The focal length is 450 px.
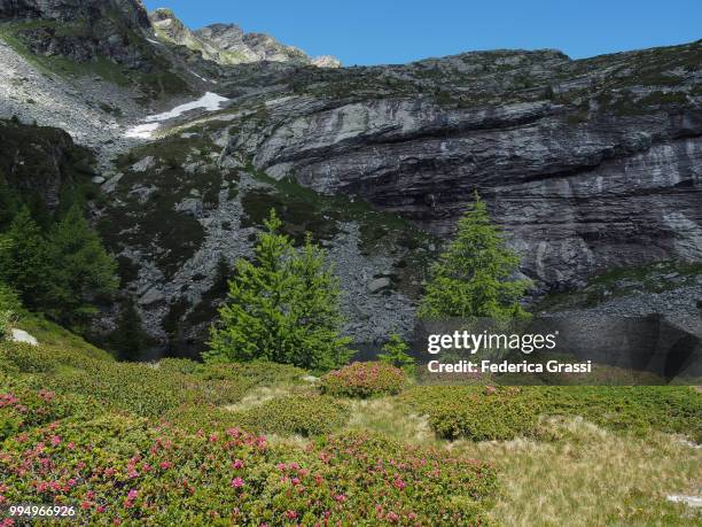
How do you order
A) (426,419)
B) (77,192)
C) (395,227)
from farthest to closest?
(395,227), (77,192), (426,419)

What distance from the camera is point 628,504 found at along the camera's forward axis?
312 inches

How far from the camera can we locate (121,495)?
6.59 m

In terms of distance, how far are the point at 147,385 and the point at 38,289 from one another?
26133 millimetres

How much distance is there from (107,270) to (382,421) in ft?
115

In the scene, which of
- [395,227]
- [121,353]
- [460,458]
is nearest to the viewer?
[460,458]

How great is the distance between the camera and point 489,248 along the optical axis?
2495 centimetres

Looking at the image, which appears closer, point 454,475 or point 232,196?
point 454,475

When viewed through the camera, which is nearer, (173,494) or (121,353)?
(173,494)

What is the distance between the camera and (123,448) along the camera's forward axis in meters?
7.63

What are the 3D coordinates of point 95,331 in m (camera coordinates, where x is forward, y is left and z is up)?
(44.44, 25.15, -6.67)

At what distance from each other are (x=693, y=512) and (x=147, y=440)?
9.36m

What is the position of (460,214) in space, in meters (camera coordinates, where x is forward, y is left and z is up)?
(78.56, -19.08, 8.59)

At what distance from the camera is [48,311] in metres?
35.7

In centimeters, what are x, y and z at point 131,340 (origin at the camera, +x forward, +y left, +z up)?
(3784, 1843, -645)

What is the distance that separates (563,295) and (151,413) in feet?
206

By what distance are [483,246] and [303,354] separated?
38.5 ft

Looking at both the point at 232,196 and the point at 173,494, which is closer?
the point at 173,494

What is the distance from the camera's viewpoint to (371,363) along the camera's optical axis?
20906mm

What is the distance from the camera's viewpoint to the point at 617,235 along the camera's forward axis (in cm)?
6825

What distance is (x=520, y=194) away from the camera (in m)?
75.1

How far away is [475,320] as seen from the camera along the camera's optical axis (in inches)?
909

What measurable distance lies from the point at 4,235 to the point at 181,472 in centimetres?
3174
